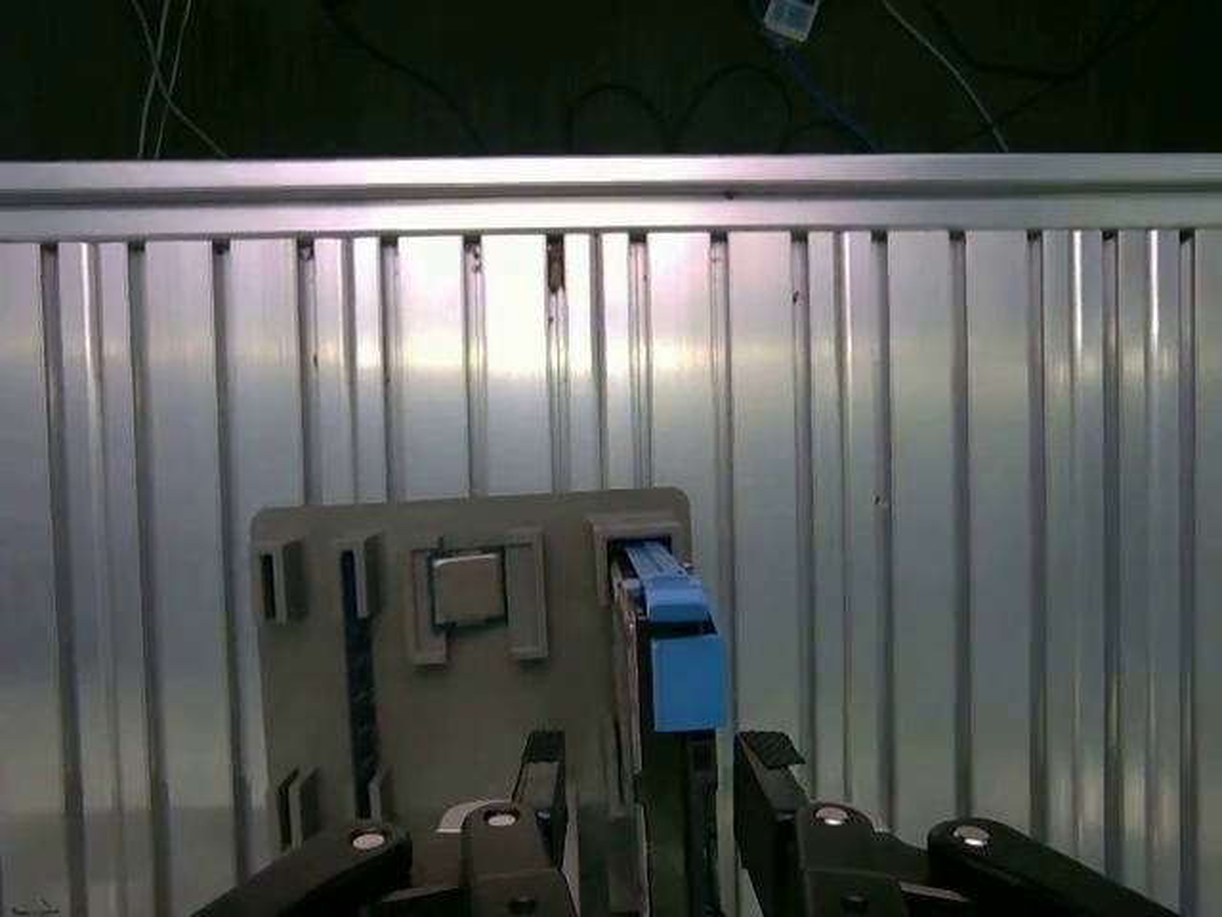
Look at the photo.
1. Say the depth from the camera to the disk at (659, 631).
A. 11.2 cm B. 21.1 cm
B. 21.1 cm
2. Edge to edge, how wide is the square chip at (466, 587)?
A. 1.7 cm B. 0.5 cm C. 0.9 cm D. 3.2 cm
D. 3.2 cm
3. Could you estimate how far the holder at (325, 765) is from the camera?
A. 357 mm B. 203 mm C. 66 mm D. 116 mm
A. 357 mm
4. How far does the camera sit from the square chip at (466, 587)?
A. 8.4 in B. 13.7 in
B. 13.7 in
